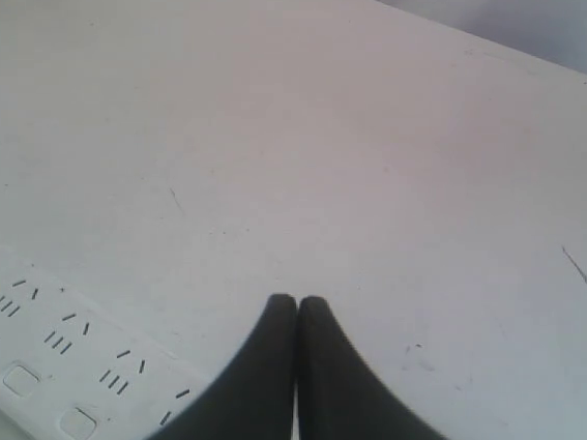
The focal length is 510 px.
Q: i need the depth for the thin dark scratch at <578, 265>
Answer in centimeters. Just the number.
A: 35.3
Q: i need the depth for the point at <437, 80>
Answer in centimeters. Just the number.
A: 48.4
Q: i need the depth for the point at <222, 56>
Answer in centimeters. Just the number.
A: 49.6
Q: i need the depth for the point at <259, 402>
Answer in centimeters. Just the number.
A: 7.5
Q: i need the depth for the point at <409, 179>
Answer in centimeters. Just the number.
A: 39.7
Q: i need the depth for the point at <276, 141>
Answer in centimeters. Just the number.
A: 42.6
